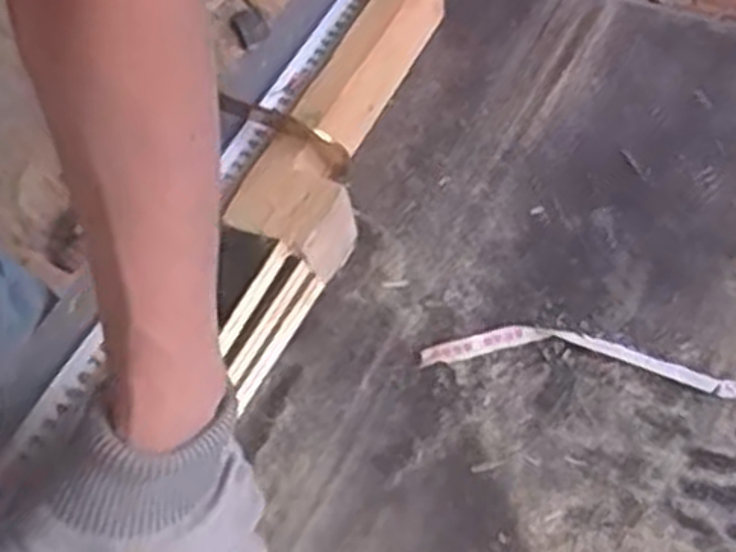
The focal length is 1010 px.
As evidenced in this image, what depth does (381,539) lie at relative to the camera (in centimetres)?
60.2

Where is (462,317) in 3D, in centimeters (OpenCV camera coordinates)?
(6.5, 2.7, 66.9)

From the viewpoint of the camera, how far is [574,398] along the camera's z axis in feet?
2.055

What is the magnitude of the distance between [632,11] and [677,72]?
0.240 feet

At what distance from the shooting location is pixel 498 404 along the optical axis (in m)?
0.633

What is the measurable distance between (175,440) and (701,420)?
1.024 feet

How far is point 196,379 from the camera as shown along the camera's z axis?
48.1 cm

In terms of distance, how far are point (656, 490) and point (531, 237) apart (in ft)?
0.632

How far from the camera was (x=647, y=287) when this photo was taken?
66.1 cm

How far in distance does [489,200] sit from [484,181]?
18 millimetres

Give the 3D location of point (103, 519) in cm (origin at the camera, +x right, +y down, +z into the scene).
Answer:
(-11.2, 10.6, 49.5)

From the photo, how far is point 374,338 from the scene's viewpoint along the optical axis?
0.668 m

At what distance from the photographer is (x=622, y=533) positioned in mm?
579

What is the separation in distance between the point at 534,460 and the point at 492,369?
6.5 centimetres

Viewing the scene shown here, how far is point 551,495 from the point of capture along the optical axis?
59.7 centimetres

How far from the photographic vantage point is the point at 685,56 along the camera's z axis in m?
0.763

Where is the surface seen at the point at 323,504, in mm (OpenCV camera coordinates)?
(-20, 131, 619)

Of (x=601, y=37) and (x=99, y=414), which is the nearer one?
(x=99, y=414)

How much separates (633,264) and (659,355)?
7.1cm
